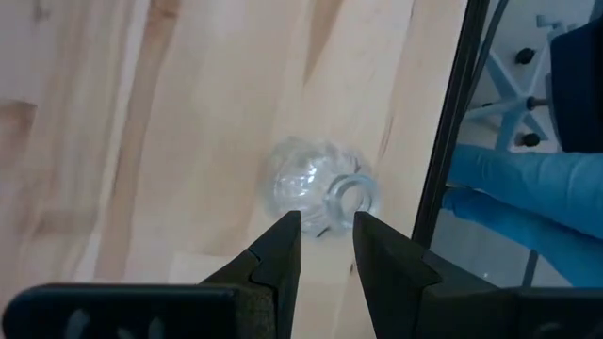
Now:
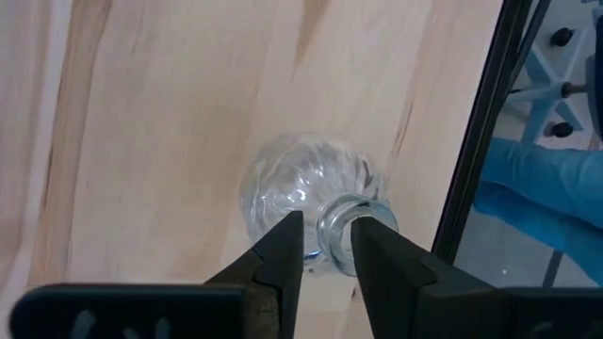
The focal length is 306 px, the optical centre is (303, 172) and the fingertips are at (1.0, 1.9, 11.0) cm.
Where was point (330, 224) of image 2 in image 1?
[333, 195]
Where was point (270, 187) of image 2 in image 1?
[287, 174]
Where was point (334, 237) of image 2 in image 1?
[337, 203]
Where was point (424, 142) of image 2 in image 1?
[403, 145]
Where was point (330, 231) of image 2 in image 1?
[333, 200]
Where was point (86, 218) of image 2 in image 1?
[144, 206]
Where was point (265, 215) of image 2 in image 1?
[284, 193]
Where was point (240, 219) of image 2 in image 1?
[264, 201]
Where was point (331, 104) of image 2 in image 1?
[330, 113]
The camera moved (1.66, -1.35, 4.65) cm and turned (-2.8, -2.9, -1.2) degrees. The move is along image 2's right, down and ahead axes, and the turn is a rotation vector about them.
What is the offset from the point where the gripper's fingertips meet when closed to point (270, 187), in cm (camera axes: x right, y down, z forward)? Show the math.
In image 1: (287, 174)
Lens distortion: small
Corrected for the turn = (287, 174) rotated by (2.8, 2.9, 1.2) degrees = (303, 159)
Parallax in x = 303 − 270 = 33 px
Pixels from centre = 303 − 303 = 0 px
Depth = (focal length × move right − pixels from centre × move ahead) ÷ parallax = (306 × 1.66 − 0 × 4.65) ÷ 33 = (507.96 − 0) ÷ 33 = 507.96 ÷ 33 = 15.4 cm
Right of the camera = (x − centre x) × depth ÷ focal length = (270 − 303) × 15.4 ÷ 306 = -1.7 cm
Down from the camera = (y − centre y) × depth ÷ focal length = (187 − 172) × 15.4 ÷ 306 = 0.8 cm
From the fingertips = (right, down, depth) − fingertips = (-1.7, 0.8, 15.4) − (1.0, 1.9, 11.0) = (-2.7, -1.1, 4.4) cm
Between the fingers? no
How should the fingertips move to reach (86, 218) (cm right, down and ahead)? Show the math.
In image 1: (144, 206)
Lens distortion: small
Corrected for the turn = (144, 206) rotated by (2.8, 2.9, 1.2) degrees = (163, 187)
Parallax in x = 163 − 86 = 77 px
Pixels from centre = 163 − 303 = -140 px
Depth = (focal length × move right − pixels from centre × move ahead) ÷ parallax = (306 × 1.66 − (-140) × 4.65) ÷ 77 = (507.96 − (-651)) ÷ 77 = 1158.96 ÷ 77 = 15.1 cm
Right of the camera ≈ -10.9 cm
Down from the camera ≈ 2.3 cm
From the fingertips = (right, down, depth) − fingertips = (-10.9, 2.3, 15.1) − (1.0, 1.9, 11.0) = (-11.9, 0.4, 4.1) cm
Between the fingers? no
